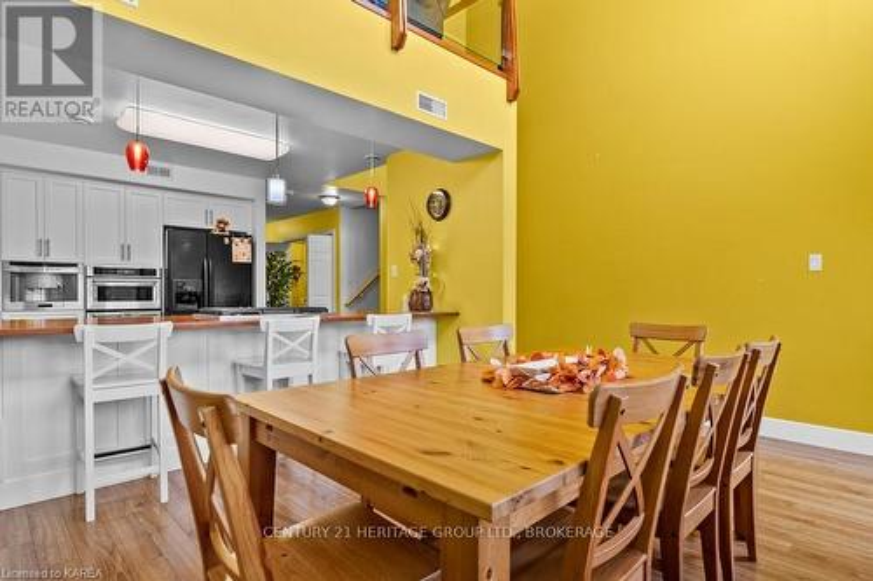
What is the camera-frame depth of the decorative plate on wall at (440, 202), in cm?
488.7
